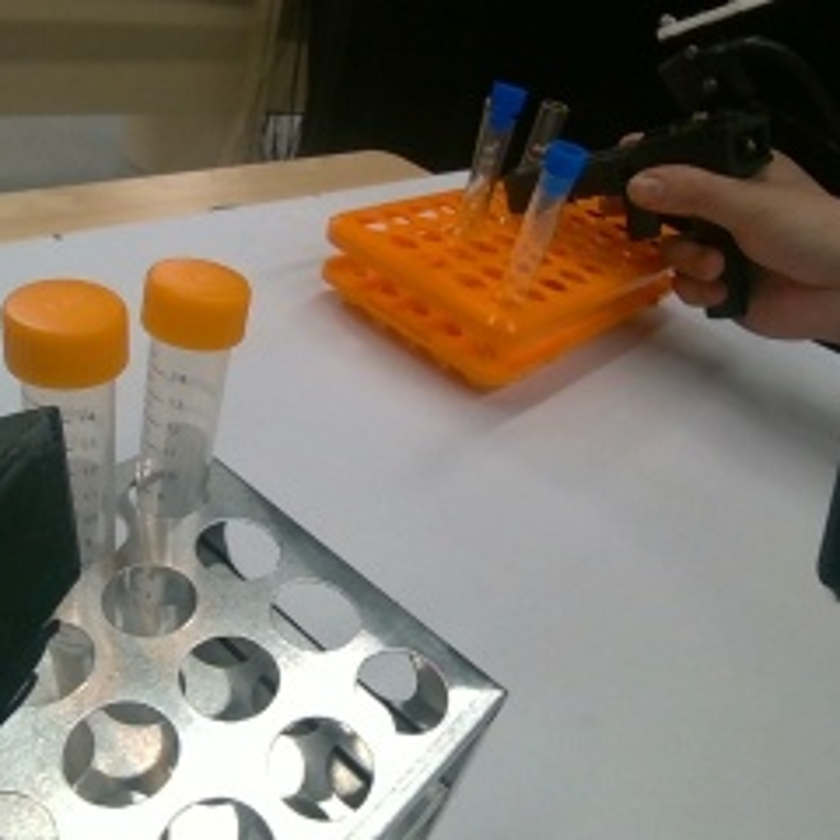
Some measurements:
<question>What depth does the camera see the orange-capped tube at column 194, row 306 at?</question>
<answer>0.145 metres</answer>
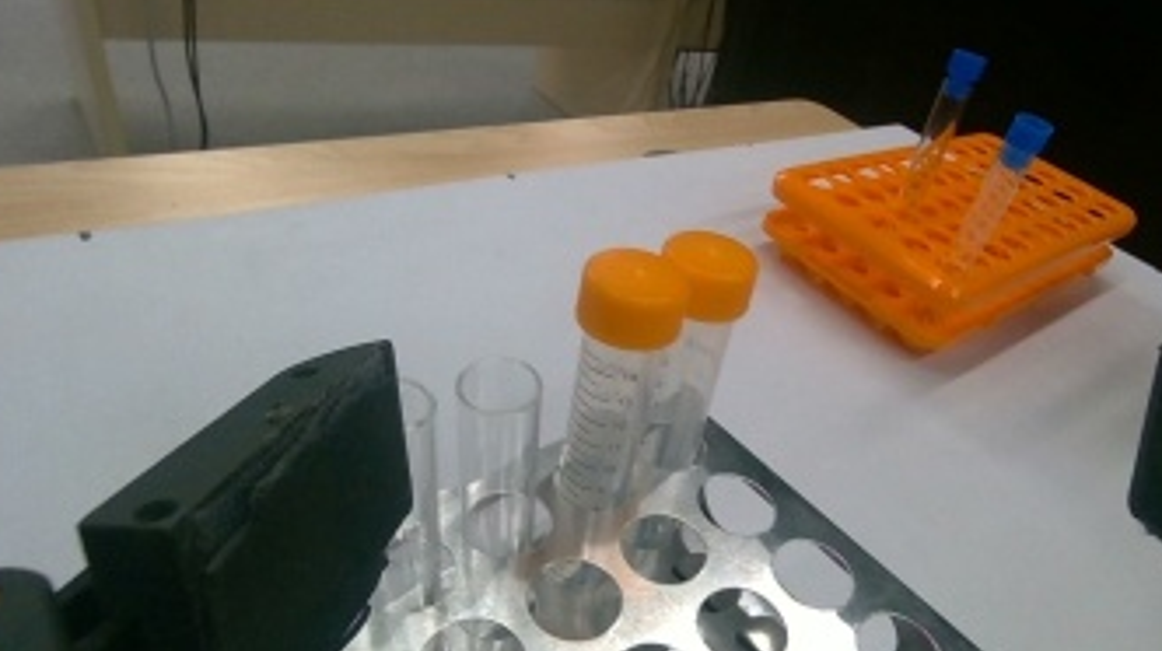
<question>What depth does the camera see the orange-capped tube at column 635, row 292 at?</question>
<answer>0.141 metres</answer>
